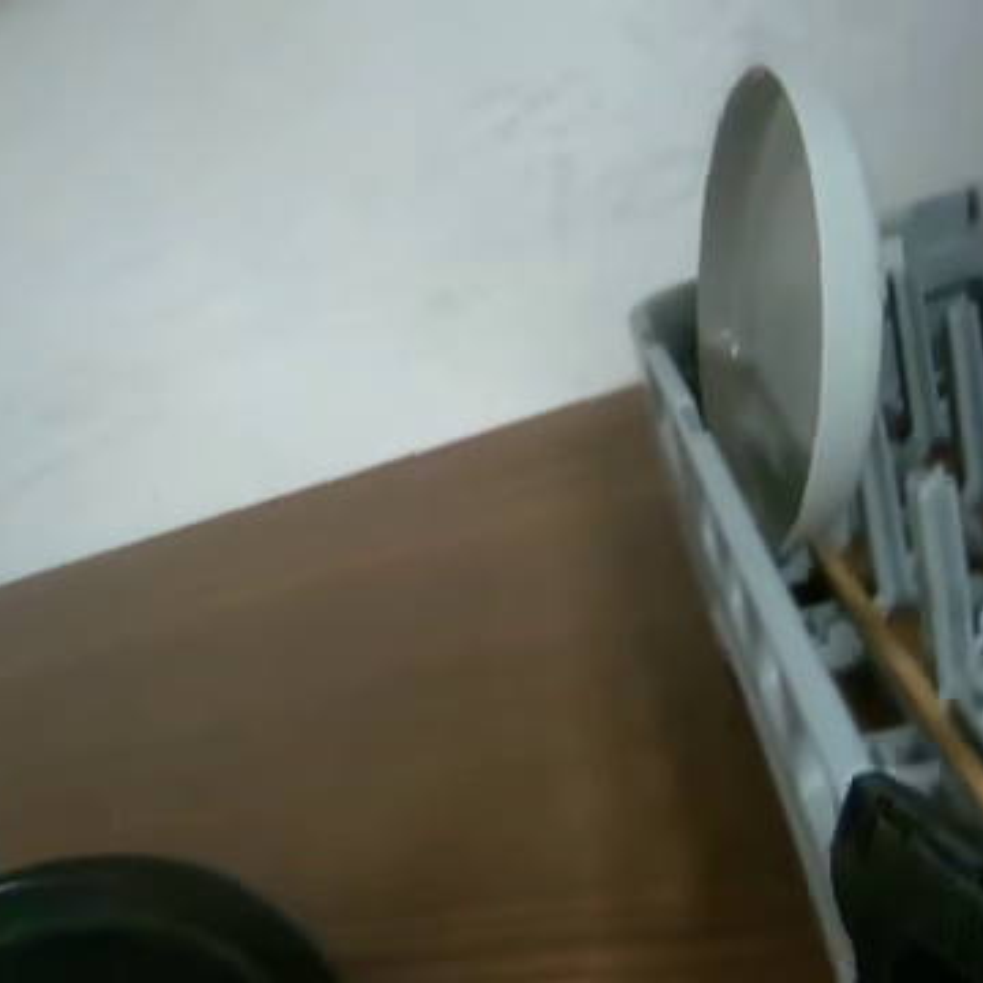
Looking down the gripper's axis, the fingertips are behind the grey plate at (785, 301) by 0.302 meters.
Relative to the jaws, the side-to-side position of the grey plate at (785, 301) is 0.157 meters to the right.
